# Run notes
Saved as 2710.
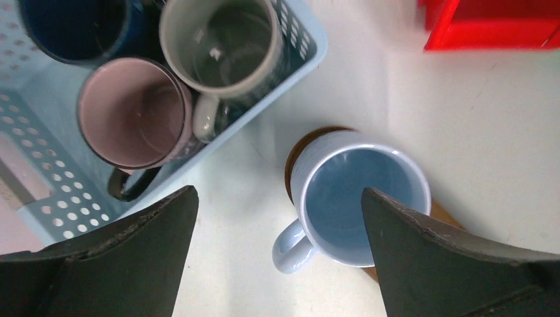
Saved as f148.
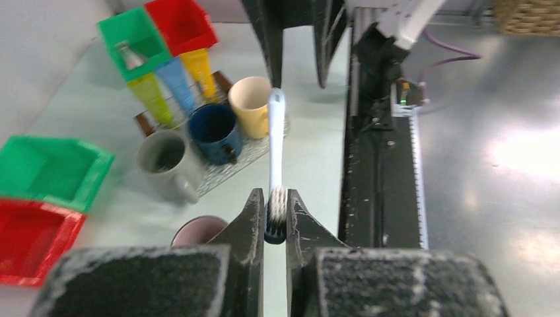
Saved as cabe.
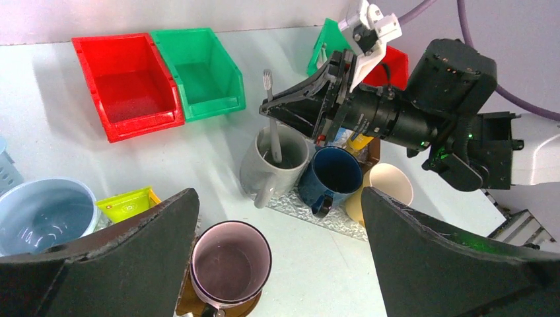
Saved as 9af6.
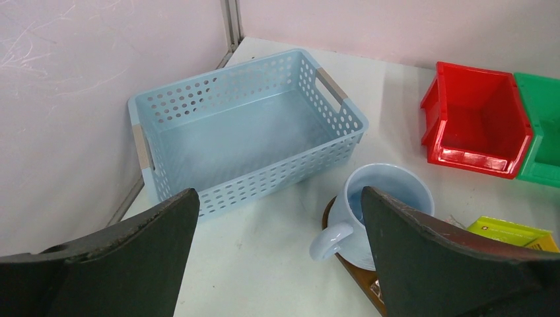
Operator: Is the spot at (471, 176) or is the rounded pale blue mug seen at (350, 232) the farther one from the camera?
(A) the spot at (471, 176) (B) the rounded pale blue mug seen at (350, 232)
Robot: A
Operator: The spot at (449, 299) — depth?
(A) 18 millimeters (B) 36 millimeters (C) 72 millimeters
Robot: C
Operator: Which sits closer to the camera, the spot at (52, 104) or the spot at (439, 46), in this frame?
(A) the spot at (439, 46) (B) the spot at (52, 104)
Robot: B
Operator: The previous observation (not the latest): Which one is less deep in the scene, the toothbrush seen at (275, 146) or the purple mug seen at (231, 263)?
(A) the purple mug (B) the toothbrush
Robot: A
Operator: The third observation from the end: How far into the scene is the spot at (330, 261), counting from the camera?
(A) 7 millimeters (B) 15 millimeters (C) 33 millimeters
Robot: C
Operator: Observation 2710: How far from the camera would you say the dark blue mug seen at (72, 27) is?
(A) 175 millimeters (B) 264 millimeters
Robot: B
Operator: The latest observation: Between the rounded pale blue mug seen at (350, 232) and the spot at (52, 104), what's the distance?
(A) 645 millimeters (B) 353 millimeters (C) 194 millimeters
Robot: B
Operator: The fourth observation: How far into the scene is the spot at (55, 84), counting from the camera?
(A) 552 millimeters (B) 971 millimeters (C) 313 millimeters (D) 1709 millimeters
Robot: C
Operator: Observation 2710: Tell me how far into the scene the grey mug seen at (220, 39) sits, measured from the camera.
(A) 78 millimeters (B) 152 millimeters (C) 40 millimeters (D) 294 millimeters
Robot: D
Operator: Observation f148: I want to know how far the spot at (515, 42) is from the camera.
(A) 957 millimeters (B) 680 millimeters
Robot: B
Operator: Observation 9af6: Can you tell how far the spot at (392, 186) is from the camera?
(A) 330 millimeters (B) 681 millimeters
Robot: A
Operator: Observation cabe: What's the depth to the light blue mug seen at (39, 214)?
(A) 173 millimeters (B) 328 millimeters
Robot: B
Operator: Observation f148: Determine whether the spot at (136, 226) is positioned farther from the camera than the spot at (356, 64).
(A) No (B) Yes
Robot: A
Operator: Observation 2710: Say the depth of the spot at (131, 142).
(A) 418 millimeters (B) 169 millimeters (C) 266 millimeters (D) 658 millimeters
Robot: C
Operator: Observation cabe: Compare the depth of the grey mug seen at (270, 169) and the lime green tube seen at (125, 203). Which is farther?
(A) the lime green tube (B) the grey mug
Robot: B
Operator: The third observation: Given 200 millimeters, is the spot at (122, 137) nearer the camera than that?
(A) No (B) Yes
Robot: A
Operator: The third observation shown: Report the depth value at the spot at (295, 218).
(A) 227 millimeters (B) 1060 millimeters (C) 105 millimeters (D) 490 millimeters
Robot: D
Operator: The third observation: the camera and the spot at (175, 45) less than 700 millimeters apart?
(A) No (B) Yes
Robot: B
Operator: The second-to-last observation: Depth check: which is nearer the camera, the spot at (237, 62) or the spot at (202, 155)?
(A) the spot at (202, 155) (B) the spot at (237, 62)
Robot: A
